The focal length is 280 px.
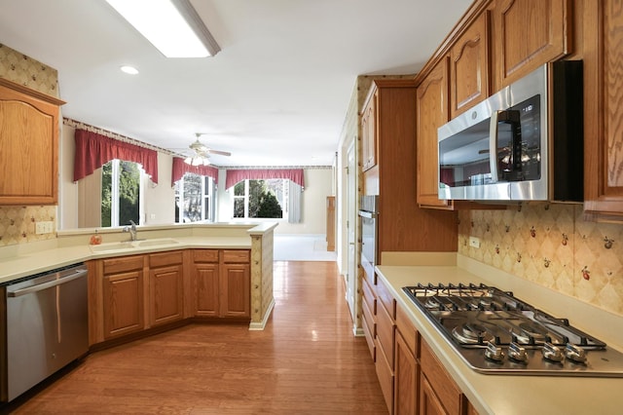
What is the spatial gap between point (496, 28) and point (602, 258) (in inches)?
38.7

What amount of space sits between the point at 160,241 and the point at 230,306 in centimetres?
115

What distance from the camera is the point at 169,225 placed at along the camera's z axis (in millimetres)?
3455

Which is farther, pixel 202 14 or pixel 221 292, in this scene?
pixel 221 292

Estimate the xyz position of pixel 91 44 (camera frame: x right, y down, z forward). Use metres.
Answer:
(-1.71, -1.26, 2.15)

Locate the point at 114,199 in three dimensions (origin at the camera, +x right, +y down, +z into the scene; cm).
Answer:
(-364, -15, 513)

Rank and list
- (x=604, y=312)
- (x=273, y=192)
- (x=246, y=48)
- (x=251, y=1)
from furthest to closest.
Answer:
(x=273, y=192) > (x=246, y=48) > (x=251, y=1) > (x=604, y=312)

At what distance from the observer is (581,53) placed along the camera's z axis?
0.78 m

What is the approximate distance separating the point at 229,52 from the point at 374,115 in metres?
1.27

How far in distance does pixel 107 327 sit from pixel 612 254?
11.3ft

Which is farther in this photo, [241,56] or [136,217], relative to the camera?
[136,217]

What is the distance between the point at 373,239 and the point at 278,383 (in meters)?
1.31

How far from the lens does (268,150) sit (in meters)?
6.66

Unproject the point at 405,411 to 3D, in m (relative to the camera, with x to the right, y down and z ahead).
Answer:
(0.46, 0.99, 1.35)

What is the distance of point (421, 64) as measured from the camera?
8.21 ft

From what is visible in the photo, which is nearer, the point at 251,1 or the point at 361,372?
the point at 251,1

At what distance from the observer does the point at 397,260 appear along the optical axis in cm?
208

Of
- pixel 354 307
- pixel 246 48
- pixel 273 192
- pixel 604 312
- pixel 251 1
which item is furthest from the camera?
pixel 273 192

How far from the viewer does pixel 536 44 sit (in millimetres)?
927

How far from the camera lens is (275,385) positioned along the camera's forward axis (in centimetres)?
209

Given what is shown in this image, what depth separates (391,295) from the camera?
1.63 meters

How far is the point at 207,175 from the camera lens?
872cm

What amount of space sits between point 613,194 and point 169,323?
11.2ft
